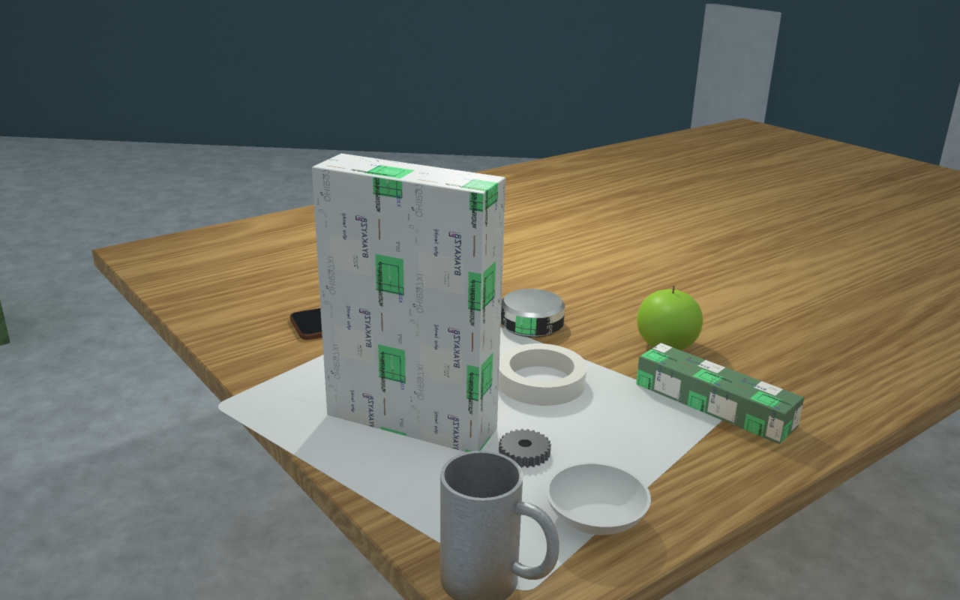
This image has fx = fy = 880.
I'm checking: the box located at (411, 297) further than 0.5 m from the camera? True or false?
True

Judging from the image, how far is the can located at (532, 313) from the gear located at (525, 447)? Round it.
0.27 m

For the log: distance between the box located at (411, 297) and the surface at (466, 207)? Round it.
0.12 m

Which one's nearer, the surface at (898, 95) or the gear located at (525, 447)?
The gear located at (525, 447)

how far away is the surface at (905, 233) from the camera in this shot
Round it.
1.53 m

Say the depth of the can located at (532, 313). Round it.
1.13 m

Is the surface at (309, 260) nearer to the point the photo was taken from than the surface at (367, 342)? True or false?
False

